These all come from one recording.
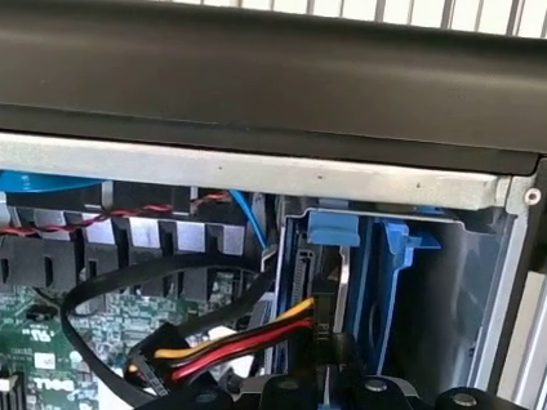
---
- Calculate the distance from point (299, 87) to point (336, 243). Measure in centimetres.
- Approx. 5.1 cm
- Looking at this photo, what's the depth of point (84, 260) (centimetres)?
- Approx. 23.8 cm
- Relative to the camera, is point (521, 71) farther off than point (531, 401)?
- No
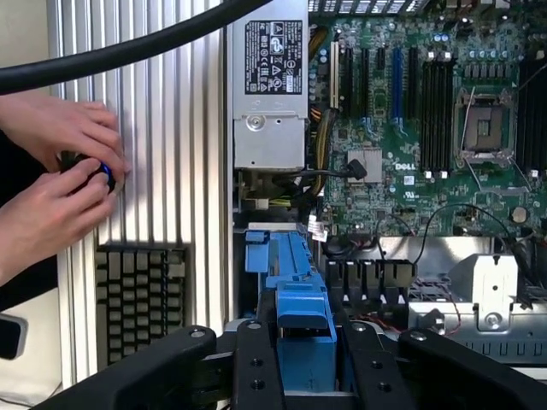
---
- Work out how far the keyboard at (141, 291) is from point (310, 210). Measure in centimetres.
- Approx. 25.1 cm
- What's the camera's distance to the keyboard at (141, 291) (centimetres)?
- Approx. 44.9 cm
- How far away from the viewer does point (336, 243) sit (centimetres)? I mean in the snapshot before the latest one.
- Approx. 16.0 cm
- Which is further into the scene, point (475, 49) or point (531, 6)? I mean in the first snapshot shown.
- Point (531, 6)
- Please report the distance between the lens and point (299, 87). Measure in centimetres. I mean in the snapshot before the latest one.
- Approx. 13.6 cm
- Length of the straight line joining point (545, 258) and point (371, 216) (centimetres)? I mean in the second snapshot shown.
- Approx. 22.6 cm
